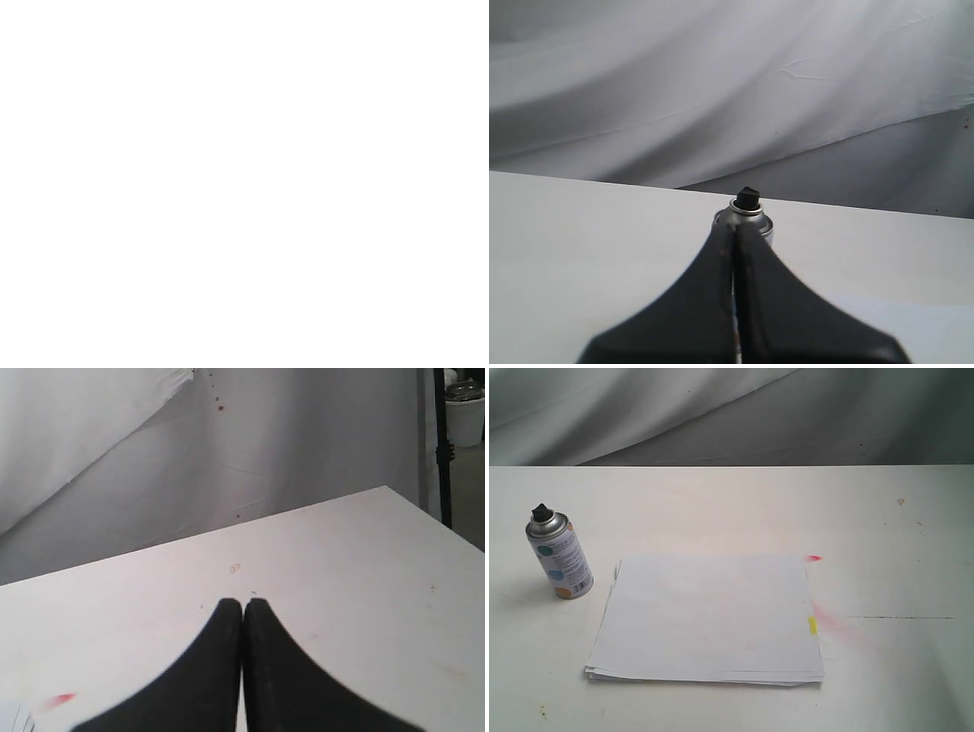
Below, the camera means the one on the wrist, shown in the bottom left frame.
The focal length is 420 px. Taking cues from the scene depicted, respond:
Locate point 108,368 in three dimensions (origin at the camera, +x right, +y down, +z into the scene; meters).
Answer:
(-0.246, -0.333, 0.765)

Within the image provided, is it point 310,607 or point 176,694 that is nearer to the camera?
point 176,694

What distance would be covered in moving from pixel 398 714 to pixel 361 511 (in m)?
0.34

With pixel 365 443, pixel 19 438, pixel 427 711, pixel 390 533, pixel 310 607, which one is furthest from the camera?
pixel 365 443

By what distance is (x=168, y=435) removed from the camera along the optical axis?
0.85 metres

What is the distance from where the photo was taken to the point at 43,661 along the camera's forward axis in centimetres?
47.4

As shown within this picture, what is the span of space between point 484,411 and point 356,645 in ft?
6.78

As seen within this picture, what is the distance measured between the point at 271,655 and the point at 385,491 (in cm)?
62.0

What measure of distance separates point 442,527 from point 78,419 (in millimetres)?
660

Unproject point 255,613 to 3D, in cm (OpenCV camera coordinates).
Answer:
(0.3, 1.6, 10.6)

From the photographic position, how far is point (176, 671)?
0.08 metres

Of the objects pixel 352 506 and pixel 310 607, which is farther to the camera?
pixel 352 506

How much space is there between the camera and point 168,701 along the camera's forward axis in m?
0.07

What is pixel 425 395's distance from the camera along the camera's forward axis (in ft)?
2.95

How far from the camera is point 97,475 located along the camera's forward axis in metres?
0.86

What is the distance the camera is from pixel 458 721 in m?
0.32

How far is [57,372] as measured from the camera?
0.75 metres

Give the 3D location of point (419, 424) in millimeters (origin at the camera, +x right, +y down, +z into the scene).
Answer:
(390, -276, 930)

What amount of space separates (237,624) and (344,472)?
0.90m

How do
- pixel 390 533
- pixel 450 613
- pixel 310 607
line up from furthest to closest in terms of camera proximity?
pixel 390 533 → pixel 310 607 → pixel 450 613

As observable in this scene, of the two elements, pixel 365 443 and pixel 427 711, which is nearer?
pixel 427 711

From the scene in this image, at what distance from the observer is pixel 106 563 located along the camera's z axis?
2.104 ft

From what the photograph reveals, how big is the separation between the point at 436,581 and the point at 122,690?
33.7 cm
